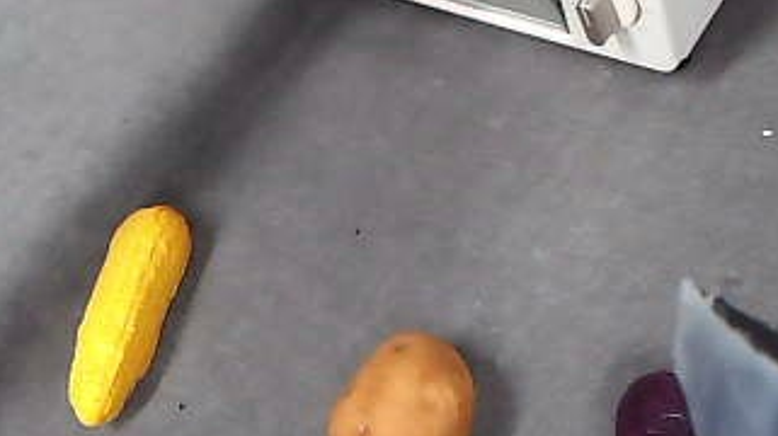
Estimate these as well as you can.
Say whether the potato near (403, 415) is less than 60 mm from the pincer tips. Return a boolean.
True
